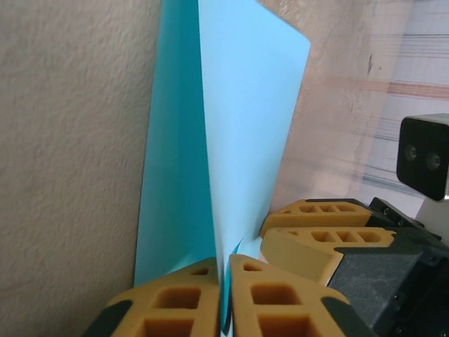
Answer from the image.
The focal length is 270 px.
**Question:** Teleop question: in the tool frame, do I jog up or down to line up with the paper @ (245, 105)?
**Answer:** Up.

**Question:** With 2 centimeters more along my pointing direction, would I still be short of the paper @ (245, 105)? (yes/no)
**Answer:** Yes.

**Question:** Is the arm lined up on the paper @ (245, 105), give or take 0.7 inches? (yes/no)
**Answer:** No.

